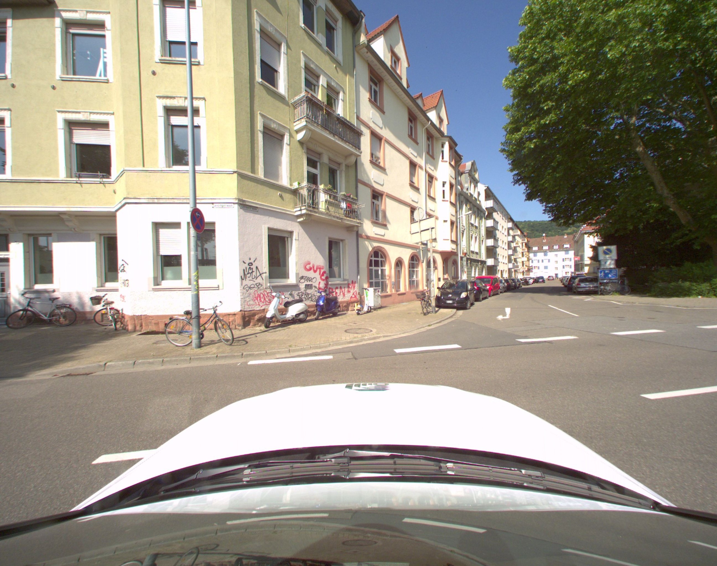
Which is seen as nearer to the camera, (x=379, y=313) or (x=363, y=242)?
(x=379, y=313)

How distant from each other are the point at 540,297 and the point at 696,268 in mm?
7902

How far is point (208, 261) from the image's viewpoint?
13631 mm

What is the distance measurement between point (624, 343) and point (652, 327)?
2856mm

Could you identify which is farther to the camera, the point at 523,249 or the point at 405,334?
the point at 523,249

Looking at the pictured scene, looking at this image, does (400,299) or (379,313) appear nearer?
(379,313)

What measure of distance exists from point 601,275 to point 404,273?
1462cm

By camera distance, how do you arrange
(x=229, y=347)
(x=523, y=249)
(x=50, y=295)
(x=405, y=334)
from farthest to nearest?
(x=523, y=249) → (x=50, y=295) → (x=405, y=334) → (x=229, y=347)

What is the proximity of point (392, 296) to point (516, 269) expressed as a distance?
58469 mm

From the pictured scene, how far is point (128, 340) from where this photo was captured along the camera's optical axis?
24.6 ft

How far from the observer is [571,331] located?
7.47 metres

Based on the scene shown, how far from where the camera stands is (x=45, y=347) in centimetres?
702

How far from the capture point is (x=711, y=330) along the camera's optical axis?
7010mm

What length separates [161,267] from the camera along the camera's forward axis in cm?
877

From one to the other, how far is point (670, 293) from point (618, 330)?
14.3 m

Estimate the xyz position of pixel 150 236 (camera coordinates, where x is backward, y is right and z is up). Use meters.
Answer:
(-8.52, -6.78, 1.42)

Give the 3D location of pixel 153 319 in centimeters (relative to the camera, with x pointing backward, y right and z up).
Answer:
(-854, -669, -121)

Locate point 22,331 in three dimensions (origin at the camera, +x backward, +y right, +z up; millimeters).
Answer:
(-8980, -11415, -1655)

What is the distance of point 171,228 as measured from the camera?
343 inches

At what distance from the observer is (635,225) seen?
20.9 metres

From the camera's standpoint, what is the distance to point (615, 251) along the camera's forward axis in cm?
1935

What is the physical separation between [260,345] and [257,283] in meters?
3.12

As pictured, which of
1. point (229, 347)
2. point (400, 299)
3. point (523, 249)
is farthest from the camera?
point (523, 249)
